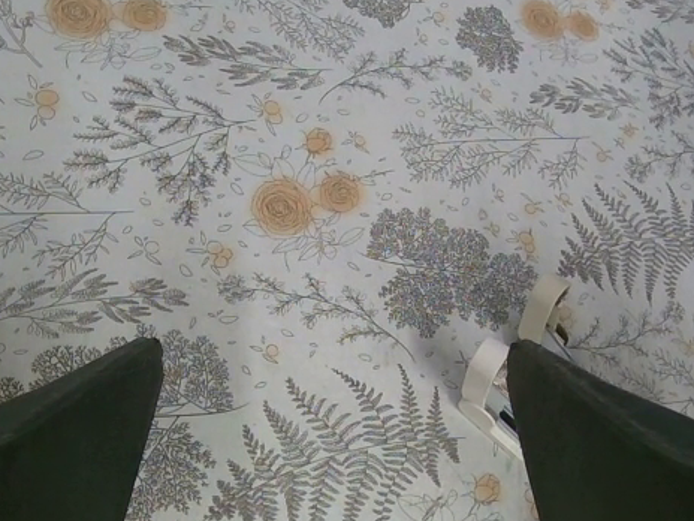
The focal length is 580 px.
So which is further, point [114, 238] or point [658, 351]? point [658, 351]
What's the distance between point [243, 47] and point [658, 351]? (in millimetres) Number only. 371
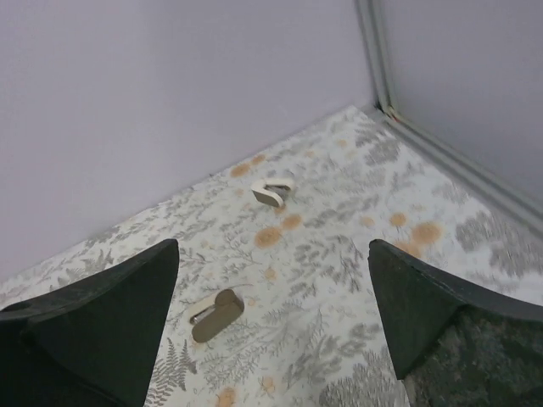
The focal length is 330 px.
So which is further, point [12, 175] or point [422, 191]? point [12, 175]
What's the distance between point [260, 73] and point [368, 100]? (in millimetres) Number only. 225
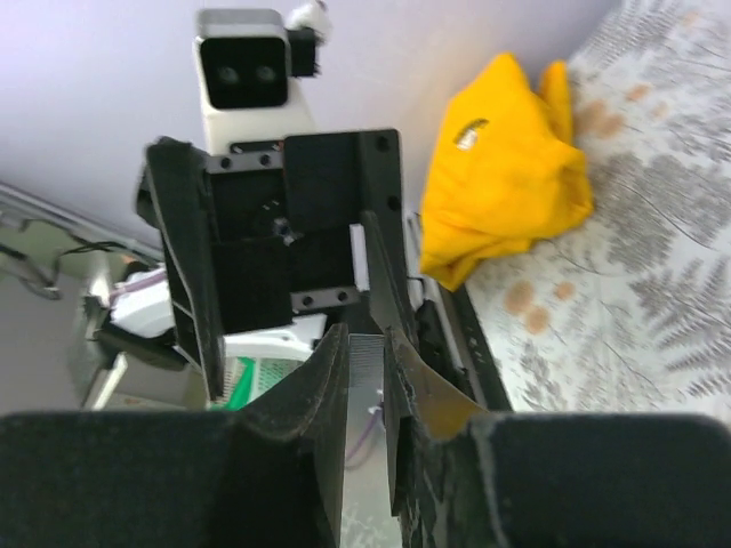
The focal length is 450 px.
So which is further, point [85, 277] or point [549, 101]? point [85, 277]
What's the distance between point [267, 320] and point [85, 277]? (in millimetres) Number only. 733
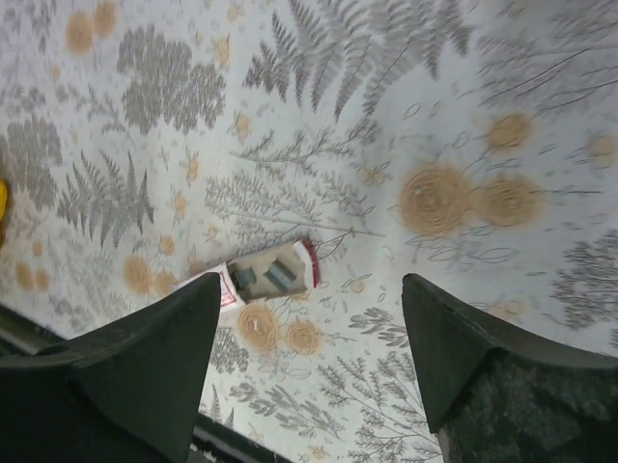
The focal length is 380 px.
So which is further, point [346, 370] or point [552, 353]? point [346, 370]
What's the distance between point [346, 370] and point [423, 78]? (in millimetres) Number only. 205
